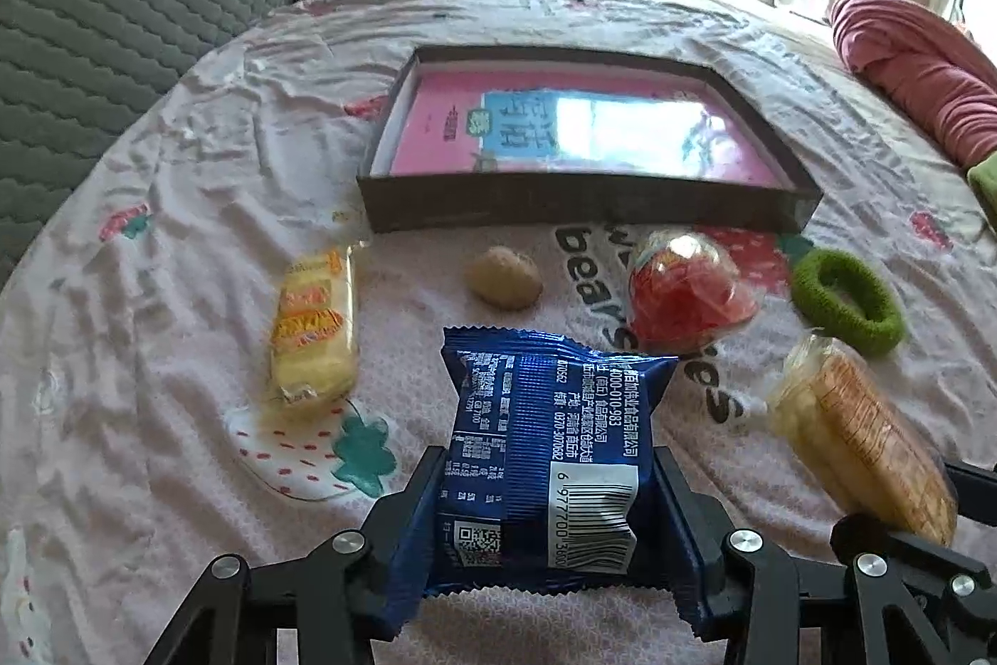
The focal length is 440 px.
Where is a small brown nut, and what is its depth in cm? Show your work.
Location: (504, 277)
Edges: (470, 261), (540, 296)
Span in the image = sqrt((540 - 470)**2 + (296 - 261)**2) = 78 px
True span ~ 3.9 cm
Depth = focal length * true span / span in the image = 440 * 3.9 / 78 = 22.0 cm
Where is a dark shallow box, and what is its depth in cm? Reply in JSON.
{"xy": [588, 204], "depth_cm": 25.1}
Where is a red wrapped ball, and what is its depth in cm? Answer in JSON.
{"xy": [684, 293], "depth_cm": 16.8}
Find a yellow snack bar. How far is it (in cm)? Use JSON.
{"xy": [314, 332], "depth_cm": 16.4}
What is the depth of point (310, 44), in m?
0.423
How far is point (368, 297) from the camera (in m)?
0.210
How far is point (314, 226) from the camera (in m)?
0.236
